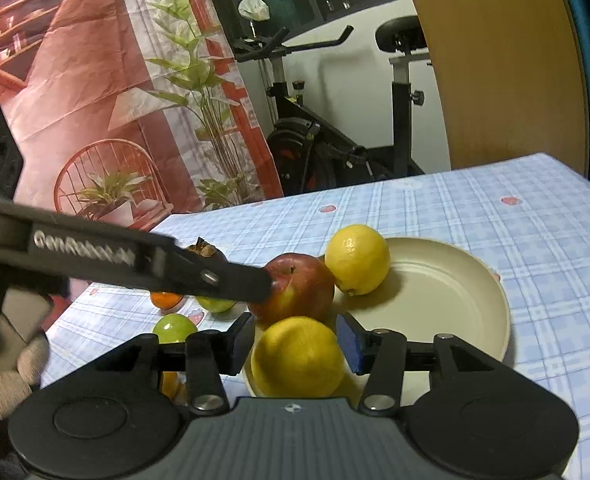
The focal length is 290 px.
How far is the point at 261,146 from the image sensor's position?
1.23 meters

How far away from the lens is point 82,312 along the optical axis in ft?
1.30

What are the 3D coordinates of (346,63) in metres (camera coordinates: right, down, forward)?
(0.238, -0.819, 1.162)

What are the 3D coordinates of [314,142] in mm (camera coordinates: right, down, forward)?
(82, -406, 1174)

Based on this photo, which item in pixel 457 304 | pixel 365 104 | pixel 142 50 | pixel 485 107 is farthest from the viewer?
pixel 365 104

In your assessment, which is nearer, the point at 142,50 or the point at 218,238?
the point at 218,238

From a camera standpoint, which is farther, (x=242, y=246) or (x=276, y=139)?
(x=276, y=139)

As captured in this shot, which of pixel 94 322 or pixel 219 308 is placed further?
pixel 94 322

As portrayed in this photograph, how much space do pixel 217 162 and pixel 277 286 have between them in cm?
102.8

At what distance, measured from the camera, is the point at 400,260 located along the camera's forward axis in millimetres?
254

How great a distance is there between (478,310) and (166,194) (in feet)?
3.47

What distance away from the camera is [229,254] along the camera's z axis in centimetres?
40.9

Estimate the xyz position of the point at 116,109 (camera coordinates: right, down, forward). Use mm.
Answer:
(-622, -461, 809)

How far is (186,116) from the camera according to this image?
1.00m

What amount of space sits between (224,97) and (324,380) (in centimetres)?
120.4

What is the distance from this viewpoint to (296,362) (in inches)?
4.70

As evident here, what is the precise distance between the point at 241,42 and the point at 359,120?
0.67 m

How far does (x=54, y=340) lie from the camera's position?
34.7cm

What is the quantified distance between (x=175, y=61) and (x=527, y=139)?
1.15m

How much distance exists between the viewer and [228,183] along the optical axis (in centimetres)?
117.0

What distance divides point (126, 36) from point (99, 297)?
3.141 feet

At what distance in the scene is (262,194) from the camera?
128.5 cm

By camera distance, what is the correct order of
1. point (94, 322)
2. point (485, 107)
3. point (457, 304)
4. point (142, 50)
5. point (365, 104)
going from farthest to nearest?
point (365, 104), point (142, 50), point (485, 107), point (94, 322), point (457, 304)
